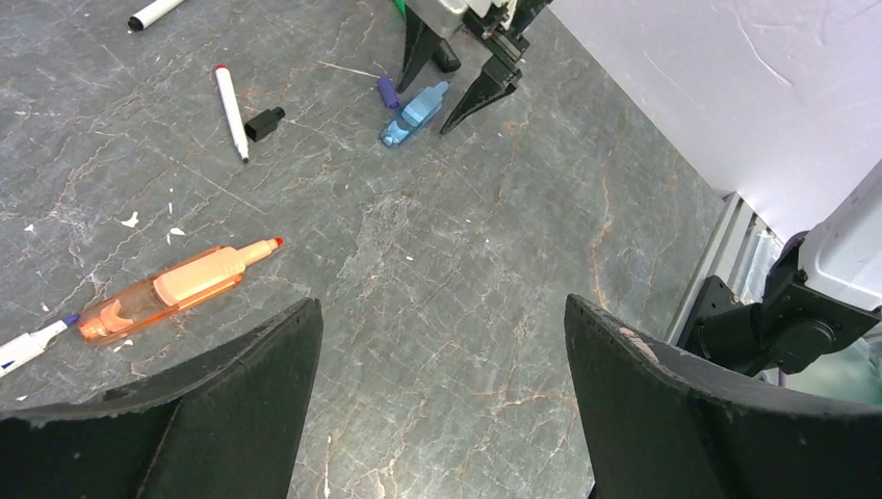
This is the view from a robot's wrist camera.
- Facing the camera, which way do I nudge the orange marker at (209, 274) so it gets nearer the purple cap at (384, 83), my left or right?
- left
- To touch the blue marker at (414, 114), would the camera have to travel farther than the orange marker at (209, 274) is from it?
- yes
- Which side edge, left or right, would the orange marker at (209, 274) leave the frame through if it took the longest horizontal path out?
- right
- Suppose the orange marker at (209, 274) and the purple cap at (384, 83) were aligned directly in front of the lens, one behind the other. Which would hide the other, the orange marker at (209, 274) or the purple cap at (384, 83)?
- the orange marker
